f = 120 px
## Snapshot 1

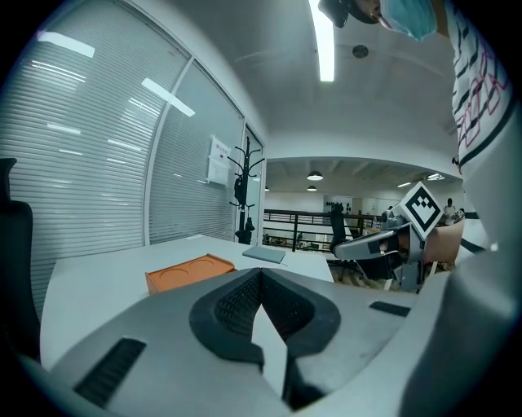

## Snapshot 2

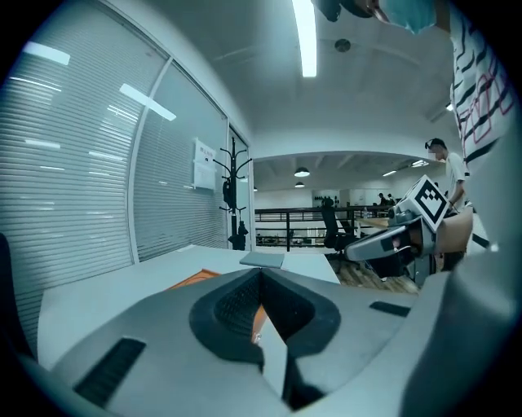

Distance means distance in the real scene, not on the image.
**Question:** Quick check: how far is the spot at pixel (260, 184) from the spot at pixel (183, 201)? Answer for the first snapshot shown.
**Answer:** Roughly 182.5 cm in a straight line.

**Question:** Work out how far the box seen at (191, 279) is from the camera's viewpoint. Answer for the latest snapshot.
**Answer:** It's roughly 34.5 cm from the lens.

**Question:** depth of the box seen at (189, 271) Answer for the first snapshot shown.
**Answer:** Approximately 33.5 cm.

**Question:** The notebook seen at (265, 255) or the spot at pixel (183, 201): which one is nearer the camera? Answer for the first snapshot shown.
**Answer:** The nearer one is the notebook seen at (265, 255).

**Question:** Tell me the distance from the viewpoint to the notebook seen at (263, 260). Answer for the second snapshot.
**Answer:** The camera is 63.8 cm from the notebook seen at (263, 260).

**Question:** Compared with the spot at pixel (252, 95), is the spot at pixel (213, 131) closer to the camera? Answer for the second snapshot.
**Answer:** yep

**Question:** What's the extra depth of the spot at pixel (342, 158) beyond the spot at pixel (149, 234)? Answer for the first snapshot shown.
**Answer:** Close to 155.4 cm.

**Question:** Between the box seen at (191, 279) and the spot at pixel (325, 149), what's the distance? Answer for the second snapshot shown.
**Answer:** I get 288.7 cm.

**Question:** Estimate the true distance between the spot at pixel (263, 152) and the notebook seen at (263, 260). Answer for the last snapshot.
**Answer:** ~253.6 cm

